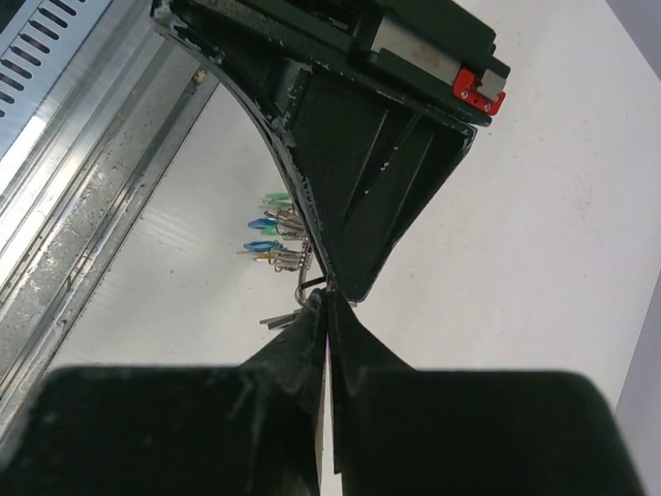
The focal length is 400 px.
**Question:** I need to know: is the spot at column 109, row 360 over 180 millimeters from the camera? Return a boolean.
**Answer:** true

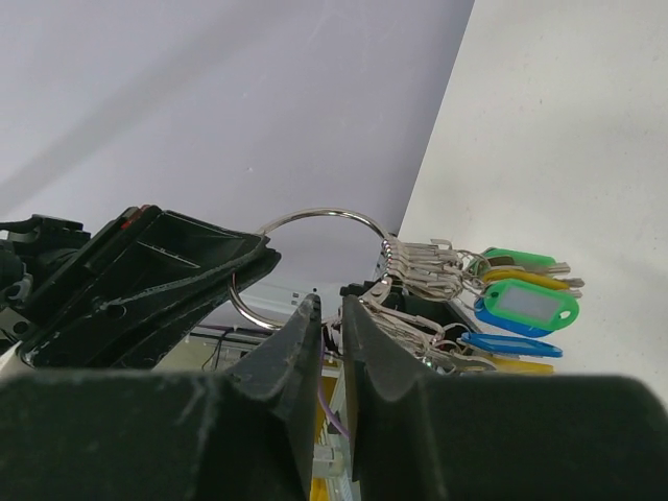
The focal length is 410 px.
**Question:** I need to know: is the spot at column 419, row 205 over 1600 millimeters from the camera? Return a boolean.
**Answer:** false

